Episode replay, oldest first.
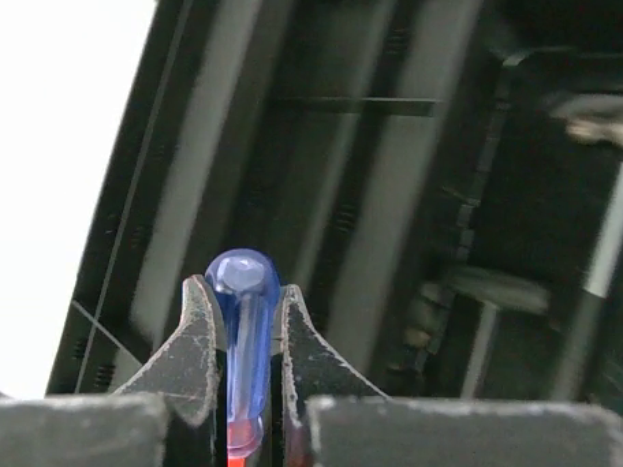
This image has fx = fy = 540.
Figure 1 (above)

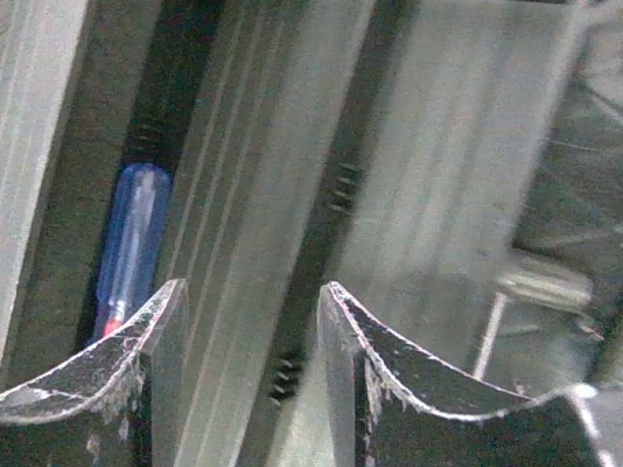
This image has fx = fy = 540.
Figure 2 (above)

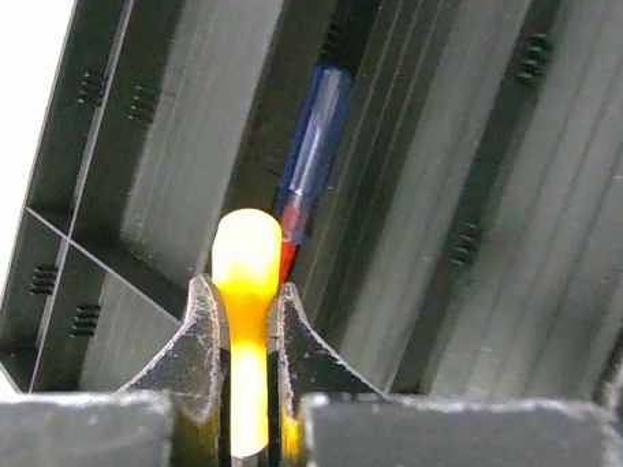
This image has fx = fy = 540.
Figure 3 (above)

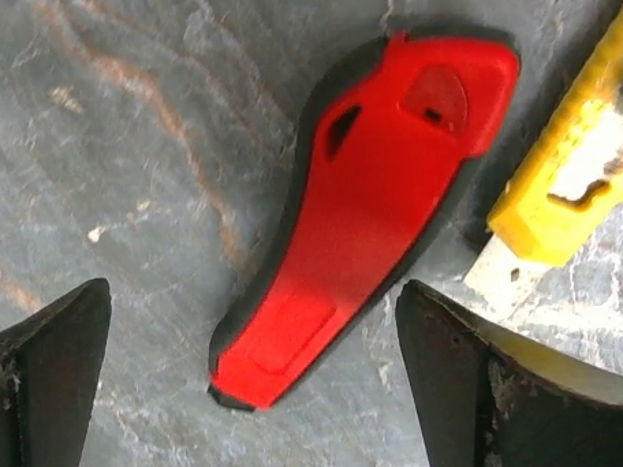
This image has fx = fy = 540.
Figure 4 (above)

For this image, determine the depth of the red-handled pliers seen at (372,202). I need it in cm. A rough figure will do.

12 centimeters.

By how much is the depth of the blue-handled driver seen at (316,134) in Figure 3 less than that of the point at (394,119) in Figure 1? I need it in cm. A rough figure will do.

9 centimeters.

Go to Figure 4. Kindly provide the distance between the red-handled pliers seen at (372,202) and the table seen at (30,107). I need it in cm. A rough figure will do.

11 centimeters.

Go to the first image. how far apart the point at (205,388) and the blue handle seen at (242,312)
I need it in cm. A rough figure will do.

4 centimeters.

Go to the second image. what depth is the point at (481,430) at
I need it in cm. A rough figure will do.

5 centimeters.

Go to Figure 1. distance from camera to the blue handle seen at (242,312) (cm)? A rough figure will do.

12 centimeters.

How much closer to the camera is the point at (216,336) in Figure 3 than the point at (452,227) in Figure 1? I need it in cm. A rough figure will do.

31 centimeters.

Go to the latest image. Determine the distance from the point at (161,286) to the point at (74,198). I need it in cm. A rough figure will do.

4 centimeters.

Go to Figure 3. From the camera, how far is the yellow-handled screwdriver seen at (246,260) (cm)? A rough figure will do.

13 centimeters.

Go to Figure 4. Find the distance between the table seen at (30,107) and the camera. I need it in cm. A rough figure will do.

15 centimeters.

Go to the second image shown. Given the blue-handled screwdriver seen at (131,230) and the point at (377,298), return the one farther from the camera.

The blue-handled screwdriver seen at (131,230).

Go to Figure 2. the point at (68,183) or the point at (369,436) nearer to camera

The point at (369,436).

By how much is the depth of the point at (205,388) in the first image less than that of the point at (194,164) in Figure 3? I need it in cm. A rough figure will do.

15 centimeters.

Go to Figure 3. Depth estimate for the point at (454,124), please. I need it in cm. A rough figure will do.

21 centimeters.

